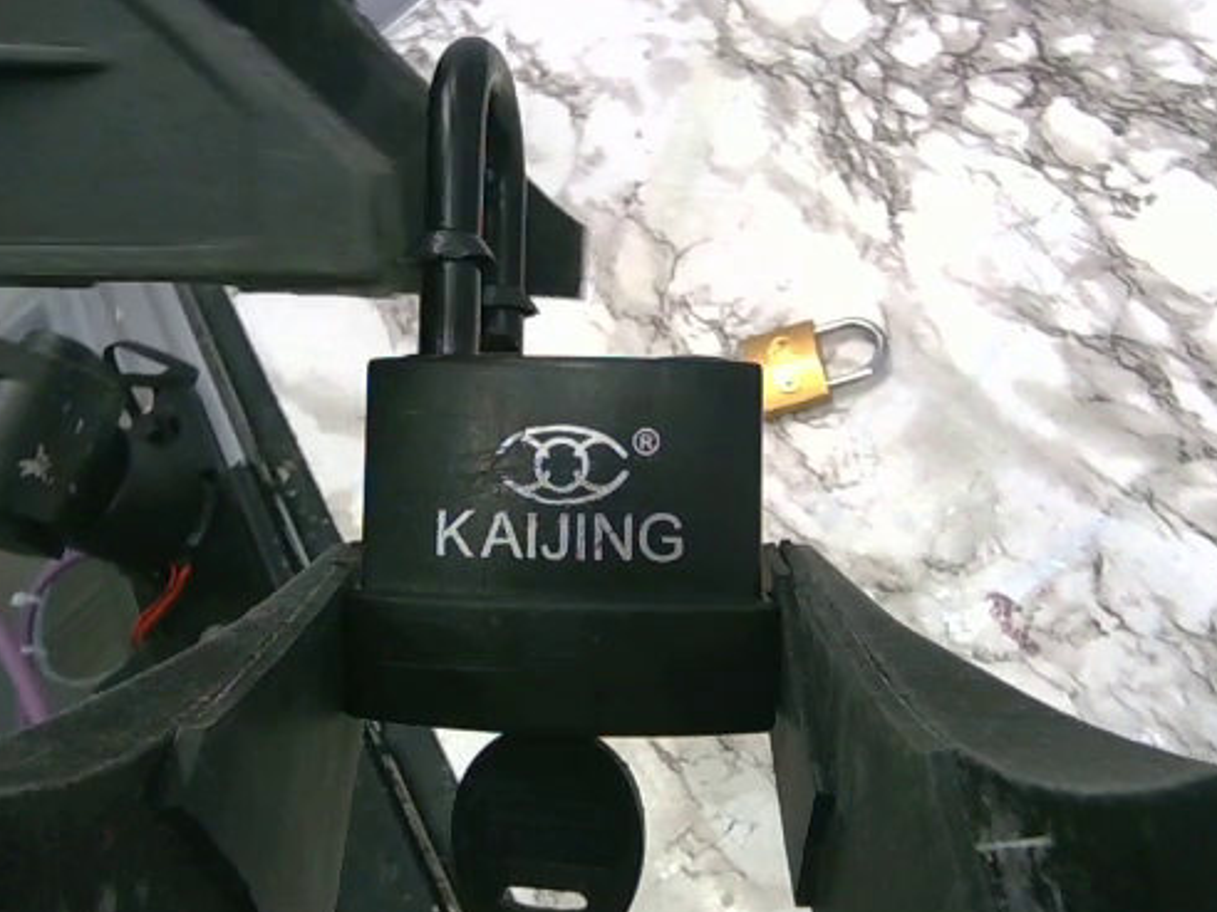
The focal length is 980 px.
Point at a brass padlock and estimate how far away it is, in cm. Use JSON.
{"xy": [789, 353], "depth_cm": 40.1}
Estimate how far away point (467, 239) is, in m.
0.13
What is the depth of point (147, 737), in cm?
7.9
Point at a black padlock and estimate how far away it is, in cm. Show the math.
Pixel: (561, 576)
Edge pixels: (367, 376), (760, 405)
Apparent size = √((760 − 367)² + (405 − 376)²) = 394 px
Physical size ≈ 5.1 cm
Depth = focal length × physical size ÷ apparent size = 980 × 5.1 ÷ 394 = 12.7 cm
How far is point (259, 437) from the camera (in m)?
0.52
